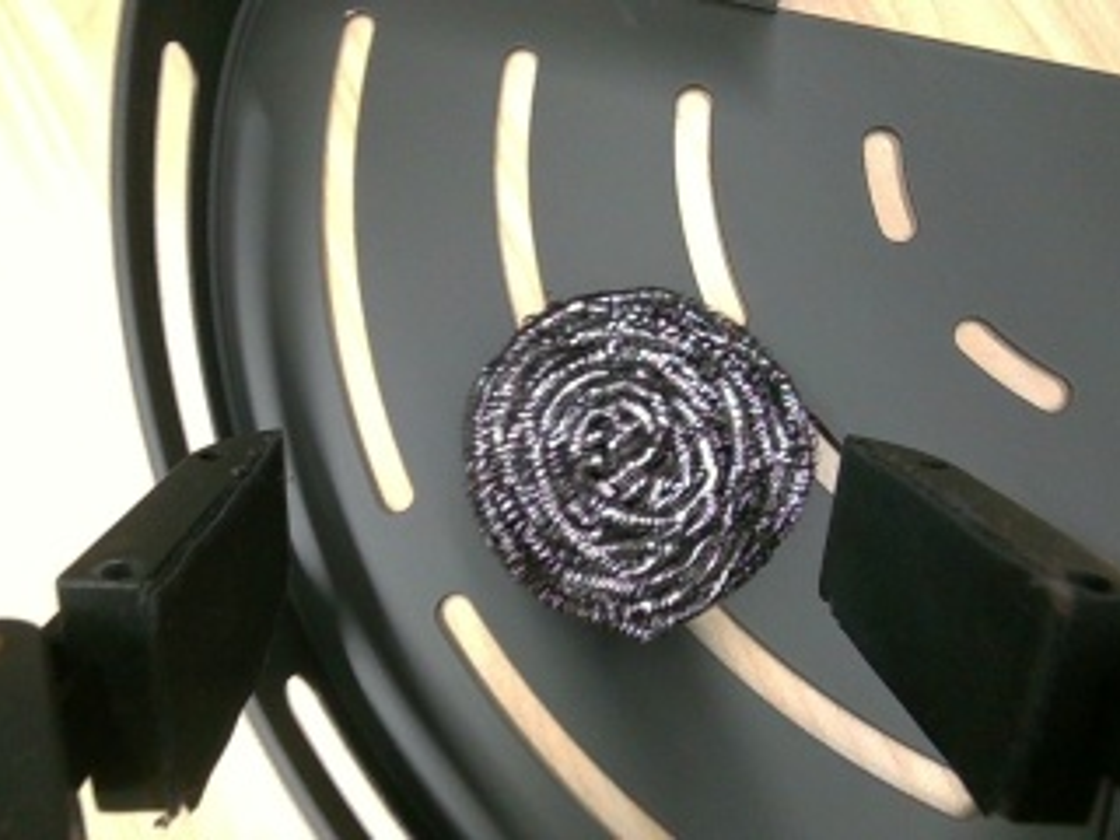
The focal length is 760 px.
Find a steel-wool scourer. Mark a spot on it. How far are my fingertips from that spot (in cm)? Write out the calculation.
Where the fingertips would meet: at (542, 463), depth ≈ 11.2 cm
Steel-wool scourer: at (642, 460), depth ≈ 12.1 cm
Ahead = object depth − fingertip depth = 12.1 − 11.2 = 0.9 cm
Right of the fingertips ≈ 1.7 cm
Down from the fingertips ≈ 0.0 cm
Total distance = √(ahead² + right² + down²) = √(0.9² + 1.7² + 0.0²) = 1.9 cm
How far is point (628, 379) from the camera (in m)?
0.125
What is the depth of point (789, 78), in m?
0.169
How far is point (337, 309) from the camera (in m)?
0.173
